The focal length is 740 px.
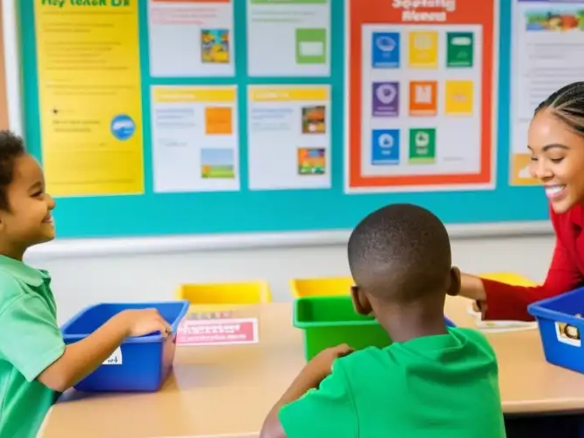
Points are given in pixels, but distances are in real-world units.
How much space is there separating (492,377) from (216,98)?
87.4 inches

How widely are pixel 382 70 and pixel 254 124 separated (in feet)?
2.06

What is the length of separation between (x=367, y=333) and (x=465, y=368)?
39 centimetres

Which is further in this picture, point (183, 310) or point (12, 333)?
point (183, 310)

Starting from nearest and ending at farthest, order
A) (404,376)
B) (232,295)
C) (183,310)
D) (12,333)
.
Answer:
(404,376) < (12,333) < (183,310) < (232,295)

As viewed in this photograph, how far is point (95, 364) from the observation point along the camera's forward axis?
155 centimetres

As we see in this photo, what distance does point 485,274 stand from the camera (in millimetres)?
3420

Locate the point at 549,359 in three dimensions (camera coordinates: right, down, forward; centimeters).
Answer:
(62, 34, 177)

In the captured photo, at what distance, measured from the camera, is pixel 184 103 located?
129 inches

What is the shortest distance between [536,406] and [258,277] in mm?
2024

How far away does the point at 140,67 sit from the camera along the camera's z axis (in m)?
3.24

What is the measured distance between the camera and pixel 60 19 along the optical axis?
3185 millimetres

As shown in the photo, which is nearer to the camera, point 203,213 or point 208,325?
point 208,325

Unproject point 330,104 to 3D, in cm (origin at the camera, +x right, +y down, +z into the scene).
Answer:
(18, -52, 334)

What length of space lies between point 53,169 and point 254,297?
1056 mm

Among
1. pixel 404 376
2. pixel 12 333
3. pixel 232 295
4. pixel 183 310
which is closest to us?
pixel 404 376

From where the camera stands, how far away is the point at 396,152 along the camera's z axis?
11.2 feet

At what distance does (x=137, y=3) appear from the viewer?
320cm

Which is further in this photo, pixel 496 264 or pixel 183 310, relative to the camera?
pixel 496 264

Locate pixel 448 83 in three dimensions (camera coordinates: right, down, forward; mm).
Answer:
(721, -626, 3372)

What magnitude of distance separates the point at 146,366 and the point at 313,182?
1879 millimetres

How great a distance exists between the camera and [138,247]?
3.34 m

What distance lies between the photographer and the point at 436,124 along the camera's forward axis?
11.2 feet
